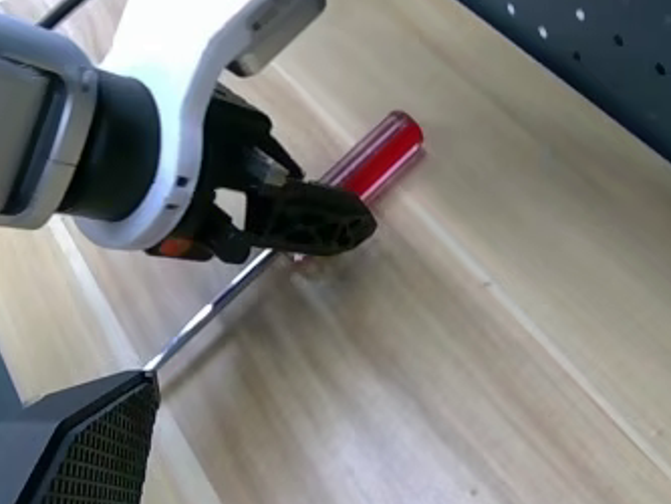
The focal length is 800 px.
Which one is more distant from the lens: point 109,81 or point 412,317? point 412,317
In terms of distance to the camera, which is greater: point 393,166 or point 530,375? point 393,166
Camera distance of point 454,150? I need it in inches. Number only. 14.8
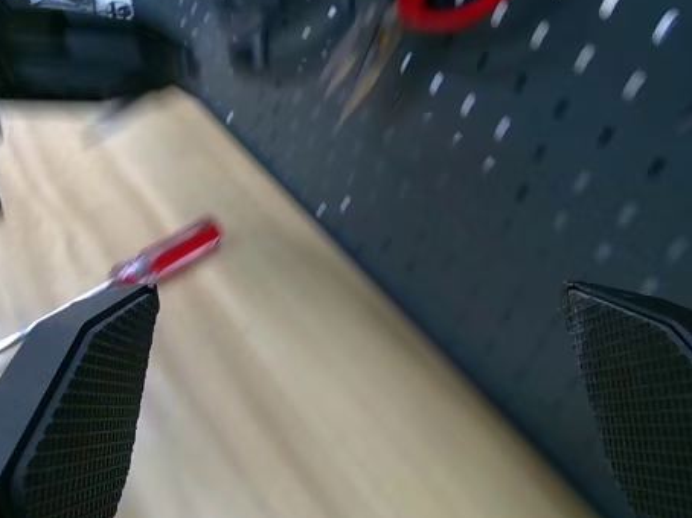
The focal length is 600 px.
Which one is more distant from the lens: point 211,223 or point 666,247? point 211,223
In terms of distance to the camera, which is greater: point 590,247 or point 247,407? point 247,407
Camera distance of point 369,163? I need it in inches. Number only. 14.8
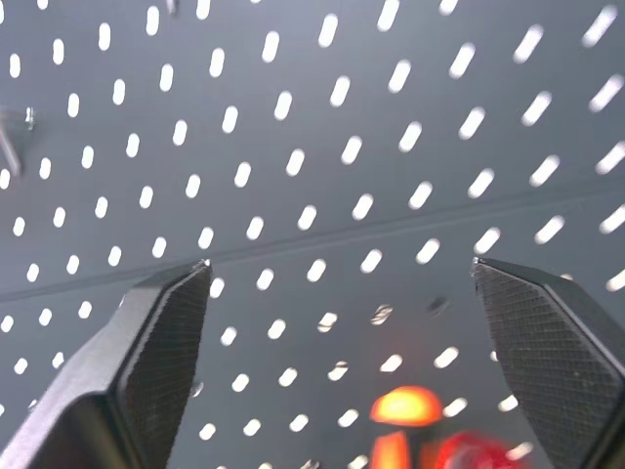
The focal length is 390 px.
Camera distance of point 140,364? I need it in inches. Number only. 2.5
